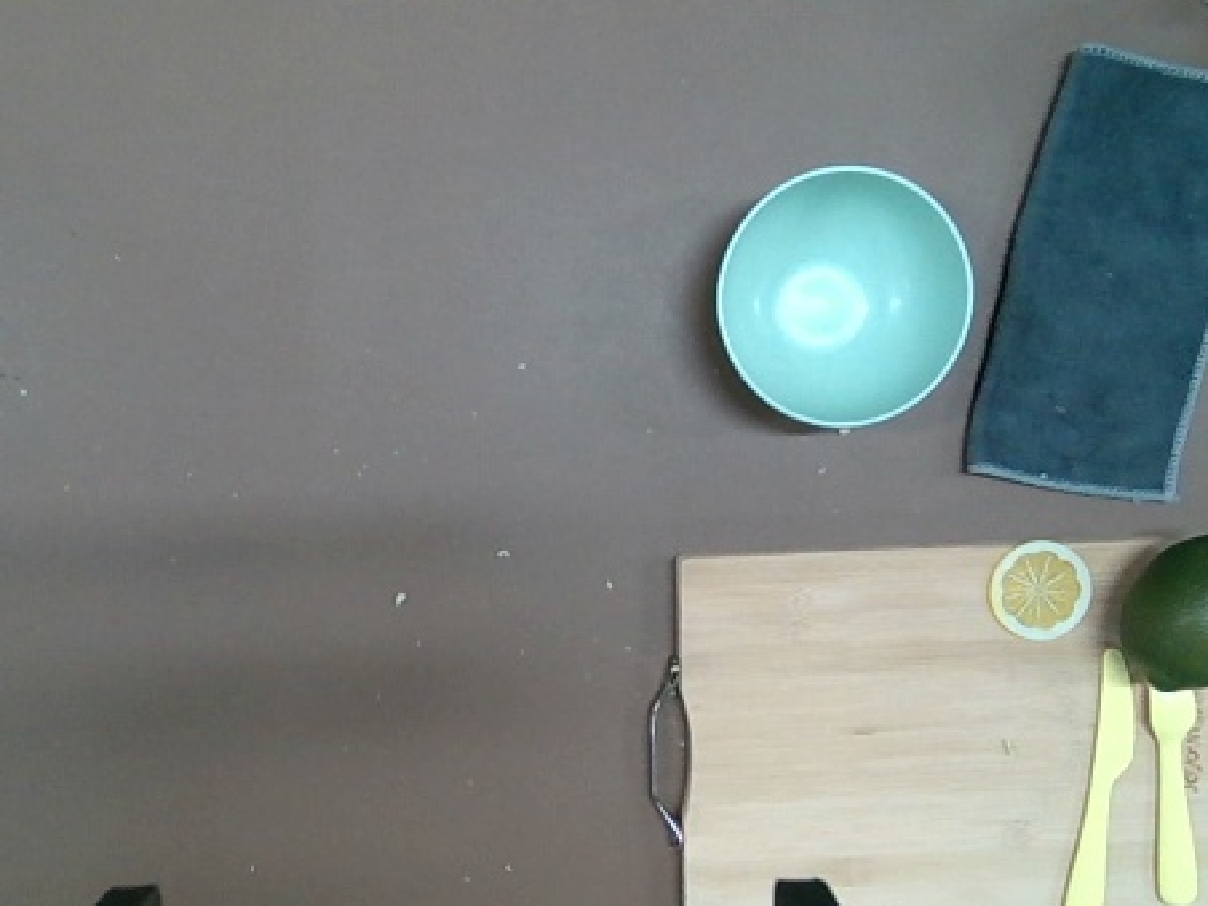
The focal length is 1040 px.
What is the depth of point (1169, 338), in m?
0.58
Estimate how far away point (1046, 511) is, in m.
0.60
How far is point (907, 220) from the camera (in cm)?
54.6
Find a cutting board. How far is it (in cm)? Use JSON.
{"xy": [888, 746], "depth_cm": 60.3}
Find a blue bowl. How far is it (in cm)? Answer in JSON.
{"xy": [845, 276], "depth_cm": 56.8}
